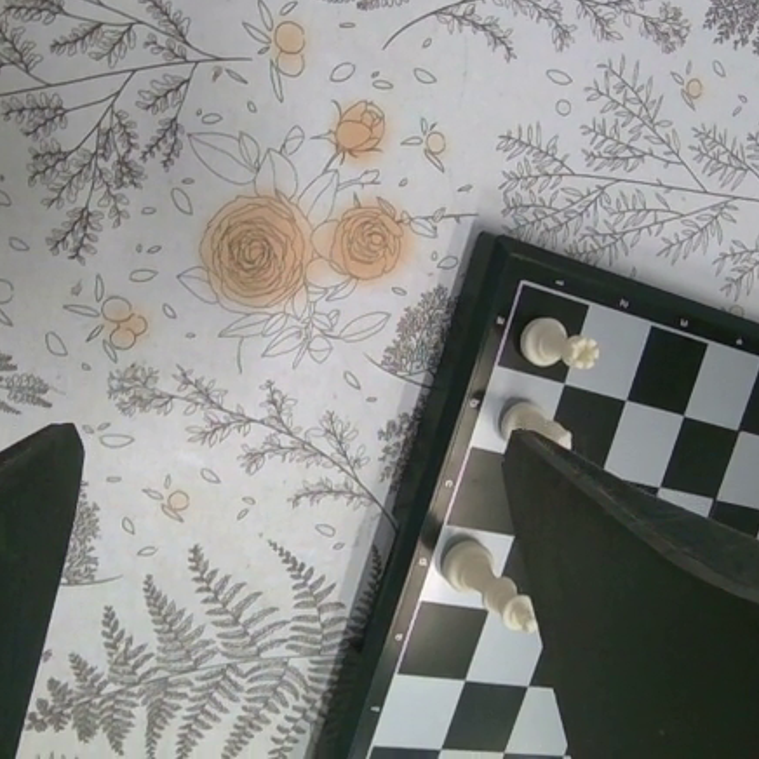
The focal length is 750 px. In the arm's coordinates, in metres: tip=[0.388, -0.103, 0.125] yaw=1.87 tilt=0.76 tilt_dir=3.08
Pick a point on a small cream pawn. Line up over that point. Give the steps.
Small cream pawn: pixel (545, 342)
Where the gripper would land: (192, 347)
Gap right in the image ≈ 0.124 m
Gap up in the image ≈ 0.001 m
Image right, in the arm's axes = (cos(yaw), sin(yaw)) = (cos(1.87), sin(1.87)) = (-0.295, 0.956)
Image up, in the arm's axes = (-sin(yaw), cos(yaw)) = (-0.956, -0.295)
Move = gap right × image right + gap up × image up = 0.124 × (-0.295, 0.956) + 0.001 × (-0.956, -0.295) = (-0.038, 0.118) m
New position = tip + move = (0.388, -0.103) + (-0.038, 0.118) = (0.350, 0.015) m
Distance to move = √((-0.038)² + 0.118²) = 0.124 m
Lined up before the move (within 0.02 m)? 0.124 ≥ 0.02, so no
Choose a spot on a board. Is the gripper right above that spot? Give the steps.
Board: pixel (716, 409)
Where the gripper would land: (192, 347)
Gap right in the image ≈ 0.217 m
Gap up in the image ≈ -0.033 m
Image right, in the arm's axes = (cos(yaw), sin(yaw)) = (cos(1.87), sin(1.87)) = (-0.295, 0.956)
Image up, in the arm's axes = (-sin(yaw), cos(yaw)) = (-0.956, -0.295)
Move = gap right × image right + gap up × image up = 0.217 × (-0.295, 0.956) + (-0.033) × (-0.956, -0.295) = (-0.032, 0.217) m
New position = tip + move = (0.388, -0.103) + (-0.032, 0.217) = (0.356, 0.114) m
Distance to move = √((-0.032)² + 0.217²) = 0.219 m
Lined up (within 0.02 m)? 0.219 ≥ 0.02, so no
